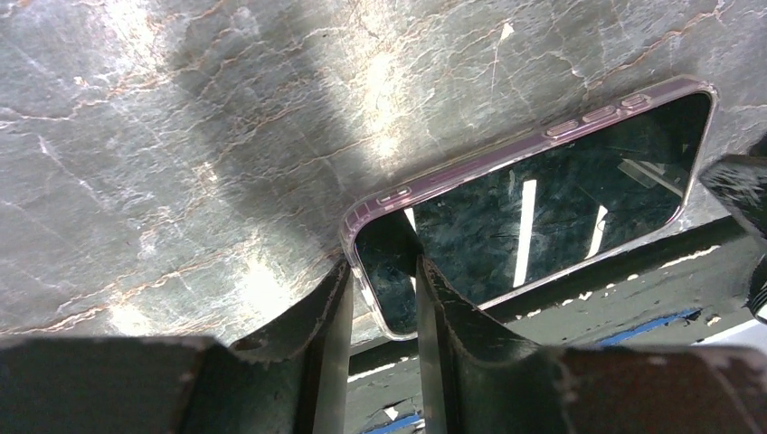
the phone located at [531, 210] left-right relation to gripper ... right
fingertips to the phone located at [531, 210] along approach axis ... 19 millimeters
